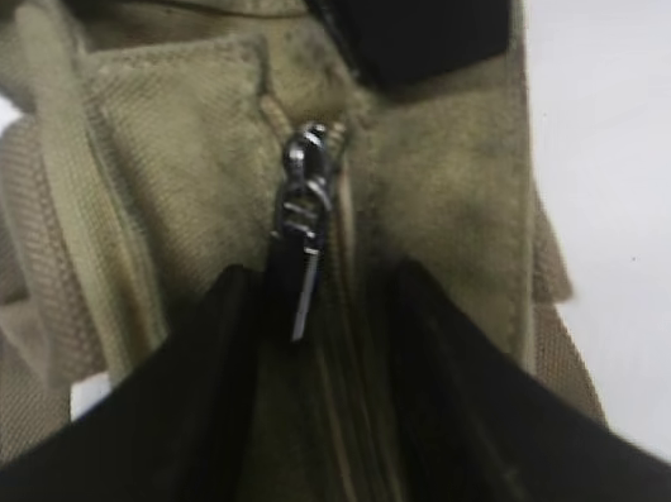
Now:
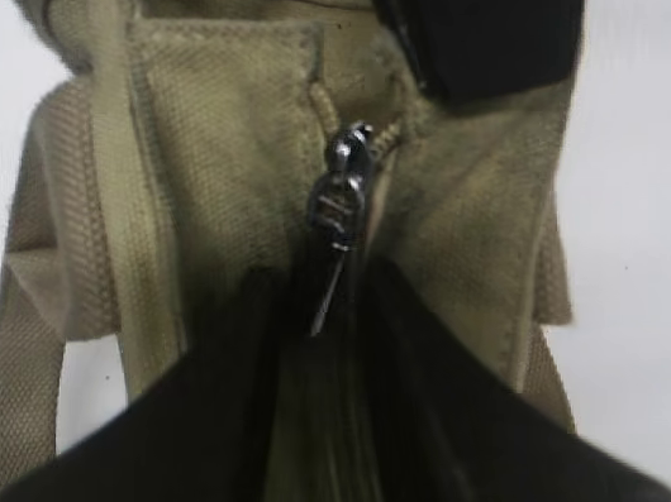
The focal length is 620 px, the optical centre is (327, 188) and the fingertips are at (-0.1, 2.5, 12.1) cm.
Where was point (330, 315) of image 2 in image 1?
[313, 319]
